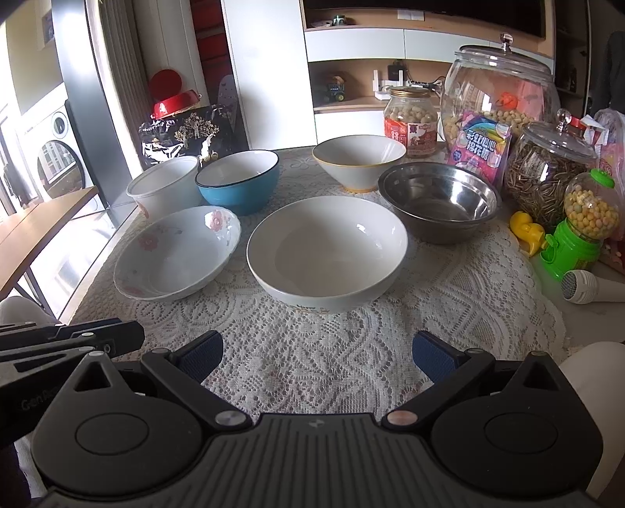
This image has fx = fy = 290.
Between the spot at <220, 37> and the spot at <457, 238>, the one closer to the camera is the spot at <457, 238>.
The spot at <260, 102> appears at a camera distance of 1.6 m.
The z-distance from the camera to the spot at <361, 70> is 1.7 m.
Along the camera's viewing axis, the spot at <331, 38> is 1.3 m out.
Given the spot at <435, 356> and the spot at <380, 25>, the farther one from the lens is the spot at <380, 25>.
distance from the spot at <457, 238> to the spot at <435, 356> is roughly 0.3 m
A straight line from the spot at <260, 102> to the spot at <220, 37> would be 0.6 m long.
